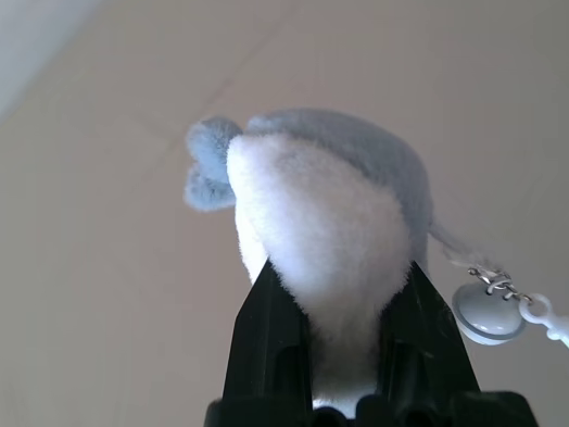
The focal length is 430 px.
Straight-line distance, point (x=521, y=385) to the little grey-white plush toy near (x=320, y=209)?
Answer:
around 118 mm
How far off is point (x=549, y=266) from whoever took this picture?
Answer:
around 169 mm
Say the depth of the little grey-white plush toy near (x=320, y=209).
Answer:
around 97 mm
Looking at this photo, what's the depth of point (x=521, y=385)?
Answer:
around 154 mm
camera to point (x=491, y=123) distance pls
Answer:
around 220 mm
